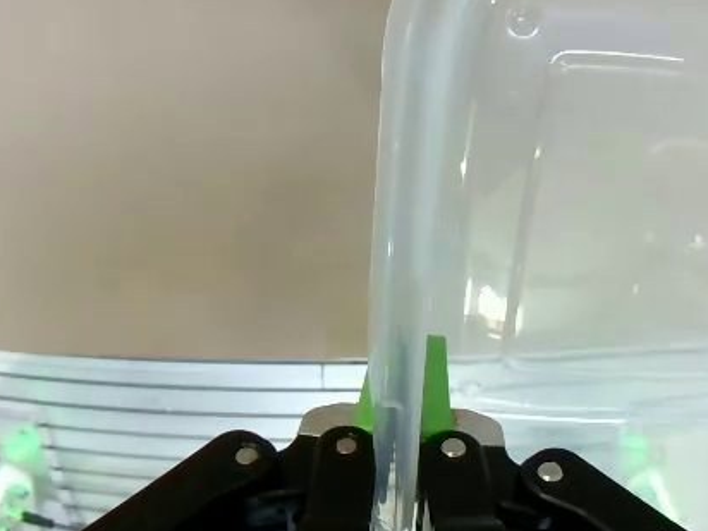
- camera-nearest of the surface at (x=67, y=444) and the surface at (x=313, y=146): the surface at (x=313, y=146)
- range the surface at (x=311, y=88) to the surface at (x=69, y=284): 18 centimeters
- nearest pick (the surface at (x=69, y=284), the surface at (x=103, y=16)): the surface at (x=103, y=16)
